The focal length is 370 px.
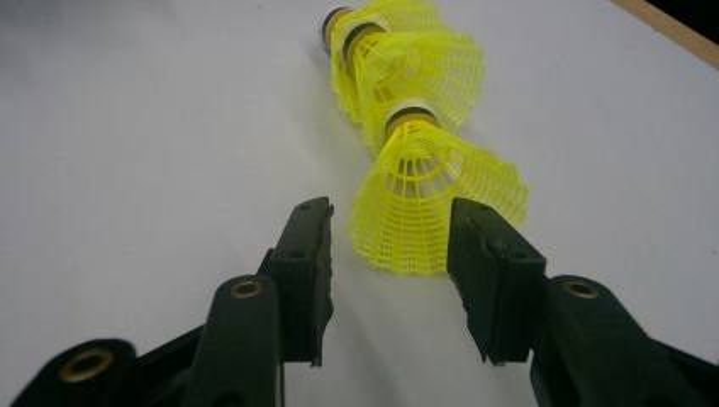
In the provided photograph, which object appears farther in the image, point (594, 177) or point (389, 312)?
point (594, 177)

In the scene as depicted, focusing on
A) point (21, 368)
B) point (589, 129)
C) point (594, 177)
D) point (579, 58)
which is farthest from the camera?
point (579, 58)

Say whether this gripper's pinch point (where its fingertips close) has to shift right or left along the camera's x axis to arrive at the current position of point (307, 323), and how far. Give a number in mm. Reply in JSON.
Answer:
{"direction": "left", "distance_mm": 19}

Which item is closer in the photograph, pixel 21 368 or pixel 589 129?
pixel 21 368

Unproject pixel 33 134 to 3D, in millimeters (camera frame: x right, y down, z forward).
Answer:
(-150, -31, 168)

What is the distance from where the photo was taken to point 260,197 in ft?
0.544

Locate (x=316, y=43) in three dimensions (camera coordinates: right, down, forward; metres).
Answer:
(-0.027, -0.102, 0.235)

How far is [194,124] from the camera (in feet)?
0.605

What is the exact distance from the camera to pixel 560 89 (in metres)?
0.243

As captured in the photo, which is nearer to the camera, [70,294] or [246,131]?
[70,294]

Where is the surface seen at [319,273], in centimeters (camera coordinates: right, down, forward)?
(-0.8, 1.5, 7.9)

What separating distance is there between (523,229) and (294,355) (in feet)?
0.446

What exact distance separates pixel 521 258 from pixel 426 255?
0.083 metres

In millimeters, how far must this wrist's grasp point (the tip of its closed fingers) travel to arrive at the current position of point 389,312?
48

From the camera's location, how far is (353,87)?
0.588 feet

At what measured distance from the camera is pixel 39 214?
0.484 ft

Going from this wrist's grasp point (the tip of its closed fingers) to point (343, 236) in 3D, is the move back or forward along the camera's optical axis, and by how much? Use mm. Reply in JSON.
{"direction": "forward", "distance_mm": 48}

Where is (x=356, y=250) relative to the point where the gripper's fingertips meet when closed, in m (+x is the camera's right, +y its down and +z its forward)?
(-0.010, 0.013, 0.045)

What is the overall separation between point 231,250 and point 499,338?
0.361ft

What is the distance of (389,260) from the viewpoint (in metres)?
0.155

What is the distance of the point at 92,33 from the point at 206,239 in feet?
0.523

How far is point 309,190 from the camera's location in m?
0.171

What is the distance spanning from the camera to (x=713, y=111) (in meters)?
0.252

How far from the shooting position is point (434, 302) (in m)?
0.149

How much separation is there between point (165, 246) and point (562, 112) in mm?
232

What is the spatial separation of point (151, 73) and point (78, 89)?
0.035 m

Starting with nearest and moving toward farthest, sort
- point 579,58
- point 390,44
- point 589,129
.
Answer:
point 390,44
point 589,129
point 579,58
